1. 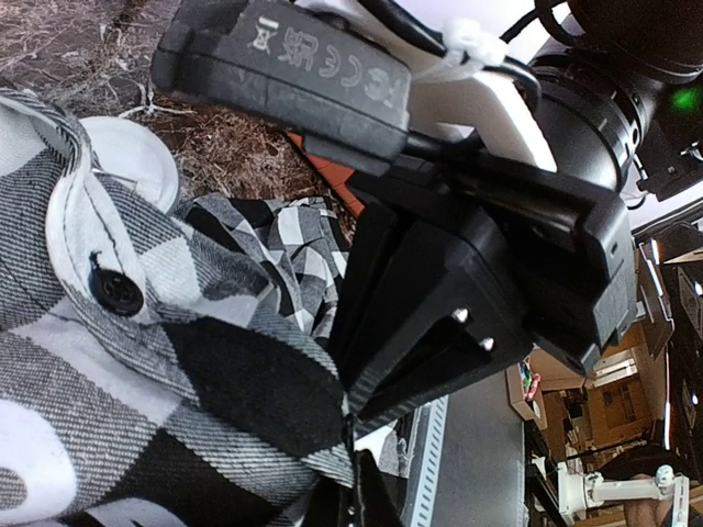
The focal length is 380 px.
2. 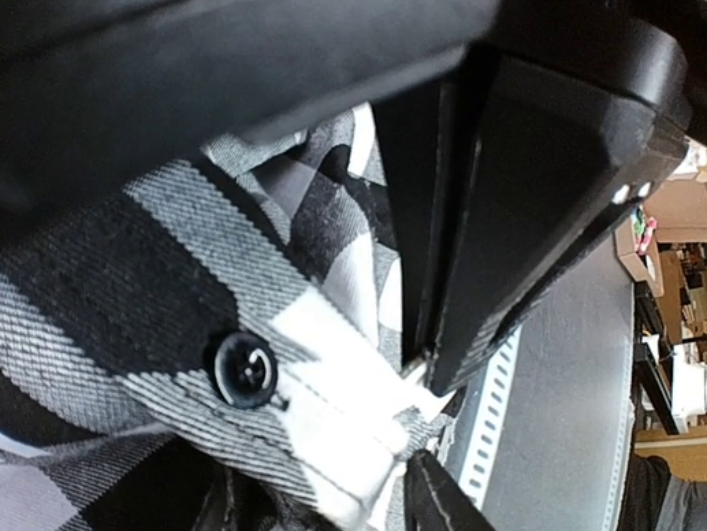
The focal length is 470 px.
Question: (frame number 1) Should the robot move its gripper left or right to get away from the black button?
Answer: right

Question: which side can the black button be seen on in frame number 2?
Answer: left

